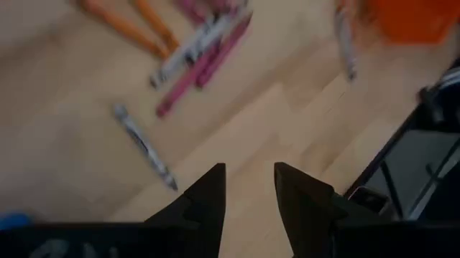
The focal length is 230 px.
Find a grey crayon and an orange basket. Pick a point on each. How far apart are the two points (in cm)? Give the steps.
Grey crayon: at (120, 111), depth ≈ 18.8 cm
Orange basket: at (415, 21), depth ≈ 29.1 cm
Difference in the image plane ≈ 34.5 cm
Depth difference = 29.1 - 18.8 = 10.3 cm
Total distance = sqrt(difference in the image plane^2 + depth difference^2) = sqrt(34.5^2 + 10.3^2) = 36.0 cm
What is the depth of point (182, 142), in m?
0.214
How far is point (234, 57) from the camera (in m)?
0.229
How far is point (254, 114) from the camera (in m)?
0.247
